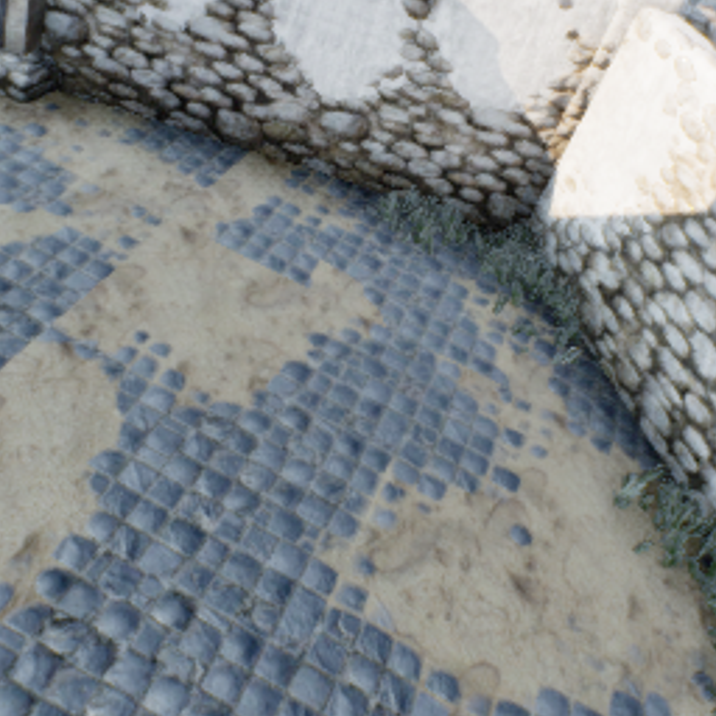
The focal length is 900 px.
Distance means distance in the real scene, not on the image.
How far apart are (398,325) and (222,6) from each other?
12.8 feet

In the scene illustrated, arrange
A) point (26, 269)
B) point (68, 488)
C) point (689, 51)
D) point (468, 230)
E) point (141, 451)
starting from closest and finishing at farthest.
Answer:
point (68, 488), point (141, 451), point (26, 269), point (689, 51), point (468, 230)

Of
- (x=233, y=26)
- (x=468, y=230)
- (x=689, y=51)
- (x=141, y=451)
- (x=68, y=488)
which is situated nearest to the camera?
(x=68, y=488)

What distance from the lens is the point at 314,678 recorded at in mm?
5961

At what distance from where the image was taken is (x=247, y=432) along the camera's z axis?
7.21m

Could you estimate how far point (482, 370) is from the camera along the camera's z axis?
8.69 metres

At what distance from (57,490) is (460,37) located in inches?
238

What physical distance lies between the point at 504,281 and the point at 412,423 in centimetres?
267

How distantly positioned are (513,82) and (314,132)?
230 cm

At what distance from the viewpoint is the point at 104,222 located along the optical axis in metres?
8.49

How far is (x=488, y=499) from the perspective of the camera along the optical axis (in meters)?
7.53

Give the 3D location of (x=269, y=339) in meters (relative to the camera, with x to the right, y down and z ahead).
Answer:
(-0.80, -0.21, 8.06)

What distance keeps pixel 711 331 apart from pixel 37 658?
596 cm

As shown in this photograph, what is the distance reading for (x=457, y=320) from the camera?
9141 mm

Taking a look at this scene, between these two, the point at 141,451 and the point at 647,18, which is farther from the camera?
the point at 647,18

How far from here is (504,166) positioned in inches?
397

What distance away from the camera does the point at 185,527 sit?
642cm

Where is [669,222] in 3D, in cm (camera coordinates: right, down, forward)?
(293, -133, 844)

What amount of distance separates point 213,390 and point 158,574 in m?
1.76

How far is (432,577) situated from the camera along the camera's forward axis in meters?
6.80

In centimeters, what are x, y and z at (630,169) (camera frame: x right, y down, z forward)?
(273, -194, 891)

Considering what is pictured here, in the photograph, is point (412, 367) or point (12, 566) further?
point (412, 367)

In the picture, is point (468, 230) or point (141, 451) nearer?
point (141, 451)
